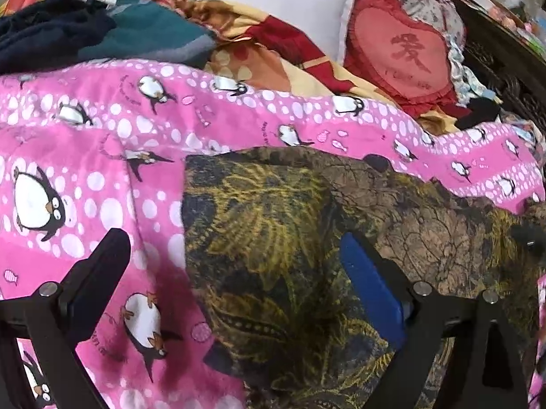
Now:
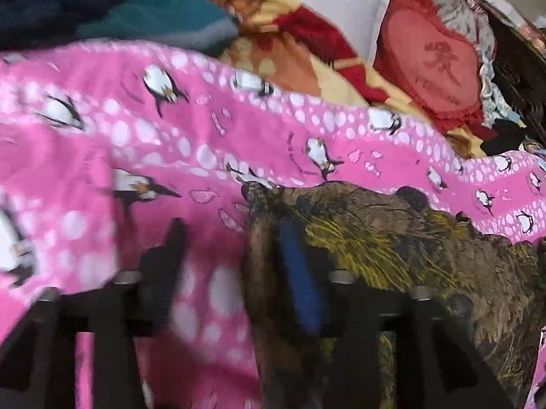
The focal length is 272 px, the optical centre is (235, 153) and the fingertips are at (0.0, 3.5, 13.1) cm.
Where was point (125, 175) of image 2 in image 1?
[131, 151]
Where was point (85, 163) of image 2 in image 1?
[101, 143]
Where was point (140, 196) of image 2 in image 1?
[143, 161]
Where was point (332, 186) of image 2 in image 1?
[295, 148]
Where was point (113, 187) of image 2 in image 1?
[124, 156]
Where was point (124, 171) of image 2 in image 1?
[130, 150]
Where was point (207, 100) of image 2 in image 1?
[191, 100]
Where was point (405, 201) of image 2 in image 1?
[365, 163]
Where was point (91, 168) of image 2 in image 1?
[106, 145]
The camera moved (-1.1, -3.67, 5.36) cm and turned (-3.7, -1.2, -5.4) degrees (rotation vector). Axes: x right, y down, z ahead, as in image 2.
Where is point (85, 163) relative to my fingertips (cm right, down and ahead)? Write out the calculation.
Match in image 1: (101, 143)
Lens distortion: significant, but it mostly cancels in the depth
Without the rotation = (101, 143) rotated by (3.7, 1.2, 5.4) degrees = (110, 113)
Disparity in y = 113 − 163 = -50 px
Pixels from centre = 113 − 153 = -40 px
Depth = (focal length × move down − pixels from centre × move ahead) / disparity = (272 × (-3.67) − (-40) × 5.36) / (-50) = (-998.24 − (-214.4)) / (-50) = -783.84 / (-50) = 15.7 cm
Right of the camera ≈ -9.7 cm
Down from the camera ≈ 0.7 cm
Offset = (right, down, depth) − fingertips = (-9.7, 0.7, 15.7) − (0.0, 3.5, 13.1) = (-9.7, -2.8, 2.6) cm
Between the fingers? no
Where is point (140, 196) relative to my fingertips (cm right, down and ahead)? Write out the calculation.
Match in image 1: (143, 161)
Lens distortion: small
Without the rotation = (143, 161) rotated by (3.7, 1.2, 5.4) degrees = (150, 135)
Disparity in y = 135 − 196 = -61 px
Pixels from centre = 135 − 153 = -18 px
Depth = (focal length × move down − pixels from centre × move ahead) / disparity = (272 × (-3.67) − (-18) × 5.36) / (-61) = (-998.24 − (-96.48)) / (-61) = -901.76 / (-61) = 14.8 cm
Right of the camera ≈ -5.5 cm
Down from the camera ≈ 2.4 cm
Offset = (right, down, depth) − fingertips = (-5.5, 2.4, 14.8) − (0.0, 3.5, 13.1) = (-5.5, -1.1, 1.7) cm
Between the fingers? no
